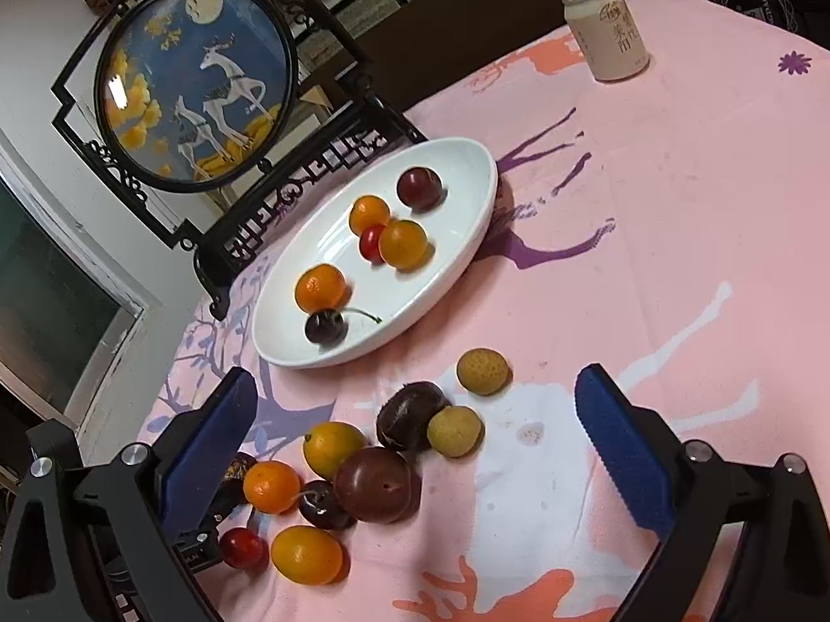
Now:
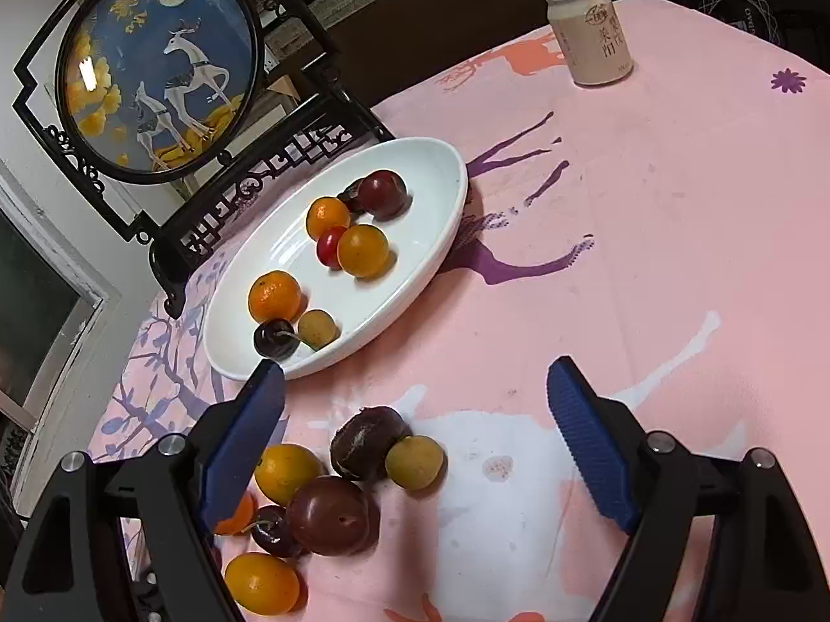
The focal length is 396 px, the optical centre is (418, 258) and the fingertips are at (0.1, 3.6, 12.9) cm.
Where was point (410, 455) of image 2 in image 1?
[450, 422]
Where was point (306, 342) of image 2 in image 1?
[353, 328]
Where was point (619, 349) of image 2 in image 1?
[639, 320]
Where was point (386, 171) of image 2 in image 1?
[421, 167]
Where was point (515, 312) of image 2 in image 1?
[545, 292]
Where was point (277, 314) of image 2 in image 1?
[325, 304]
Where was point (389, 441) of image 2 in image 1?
[430, 411]
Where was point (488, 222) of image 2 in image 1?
[518, 213]
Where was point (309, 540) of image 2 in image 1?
[354, 507]
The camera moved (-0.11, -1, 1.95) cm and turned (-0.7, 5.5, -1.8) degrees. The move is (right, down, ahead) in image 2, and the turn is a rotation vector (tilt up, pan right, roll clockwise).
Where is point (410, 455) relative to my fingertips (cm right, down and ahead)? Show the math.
In image 1: (450, 422)
Lens distortion: too large to triangulate
Depth ≈ 15.6 cm
Right of the camera ≈ -0.4 cm
Down from the camera ≈ 8.5 cm
From the fingertips = (right, down, depth) − fingertips = (-0.4, 8.5, 15.6) − (0.1, 3.6, 12.9) = (-0.5, 4.9, 2.7) cm
Between the fingers? no
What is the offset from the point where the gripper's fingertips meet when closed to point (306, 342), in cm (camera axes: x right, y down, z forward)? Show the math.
In image 1: (353, 328)
Lens distortion: too large to triangulate
Depth ≈ 24.7 cm
Right of the camera ≈ -7.3 cm
Down from the camera ≈ 5.5 cm
From the fingertips = (right, down, depth) − fingertips = (-7.3, 5.5, 24.7) − (0.1, 3.6, 12.9) = (-7.4, 1.9, 11.8) cm
Between the fingers? no
